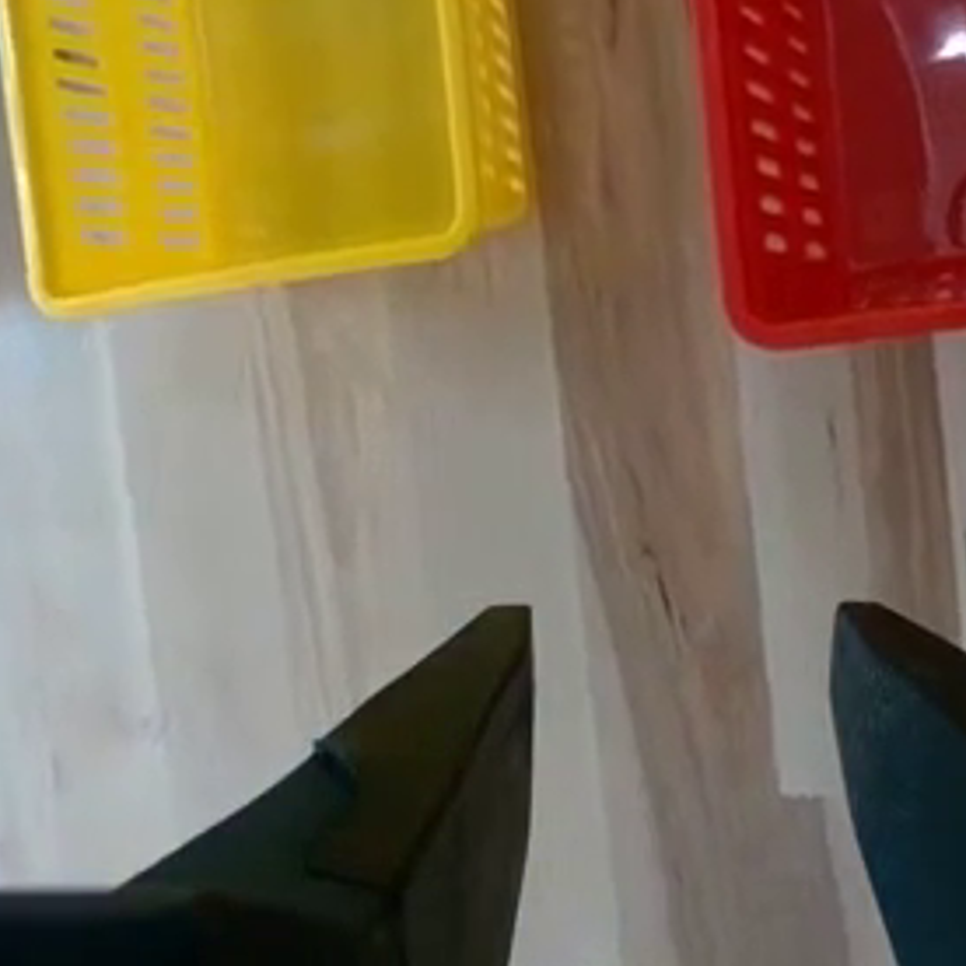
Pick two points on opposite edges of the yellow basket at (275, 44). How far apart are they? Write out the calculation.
Physical size: about 11.5 cm
Endpoints: (5, 73), (510, 20)
Size in pixels = sqrt((510 - 5)^2 + (73 - 20)^2) = 508 px
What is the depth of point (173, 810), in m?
0.331
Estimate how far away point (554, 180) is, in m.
0.275
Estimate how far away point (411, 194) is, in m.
0.285
